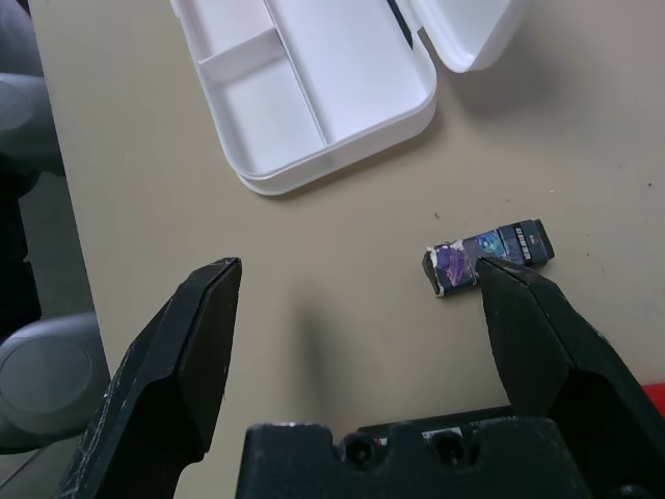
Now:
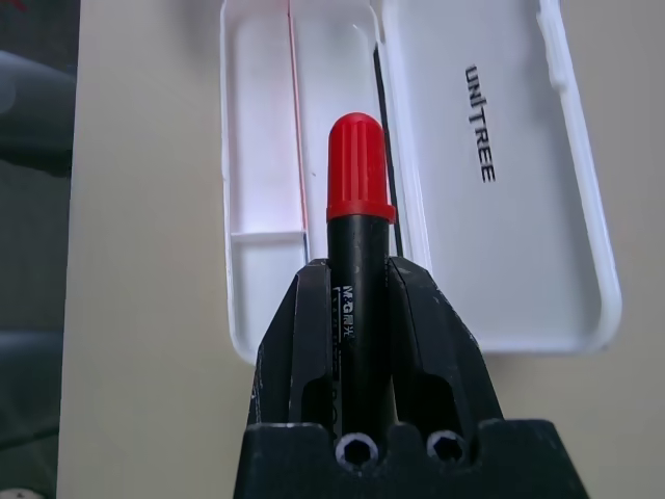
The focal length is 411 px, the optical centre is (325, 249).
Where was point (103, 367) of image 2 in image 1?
[121, 246]
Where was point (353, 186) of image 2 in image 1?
out of view
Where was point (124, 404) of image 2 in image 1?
[149, 275]
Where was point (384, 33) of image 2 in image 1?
out of view
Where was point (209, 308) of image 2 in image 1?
[208, 157]
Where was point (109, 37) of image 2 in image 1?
out of view
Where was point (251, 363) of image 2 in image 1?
[263, 189]
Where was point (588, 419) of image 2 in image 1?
out of view
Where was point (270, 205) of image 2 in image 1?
[240, 37]
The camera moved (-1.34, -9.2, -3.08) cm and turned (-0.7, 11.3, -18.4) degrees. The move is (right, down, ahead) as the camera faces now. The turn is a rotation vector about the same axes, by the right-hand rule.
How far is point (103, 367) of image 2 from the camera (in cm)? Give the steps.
Same point in image 1: (121, 246)
Lens distortion: small
Without the rotation = (121, 246) rotated by (0.7, -11.3, 18.4) degrees = (23, 154)
Disparity in y = 154 - 367 = -213 px
Pixels from centre = 154 - 249 = -95 px
Depth = (focal length * move down - pixels from centre * move ahead) / disparity = (411 * (-9.2) - (-95) * (-3.08)) / (-213) = (-3781.2 - 292.6) / (-213) = -4073.8 / (-213) = 19.1 cm
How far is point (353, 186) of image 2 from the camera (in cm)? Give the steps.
Same point in image 1: out of view, so can't triangulate
Estimated depth: about 11.5 cm
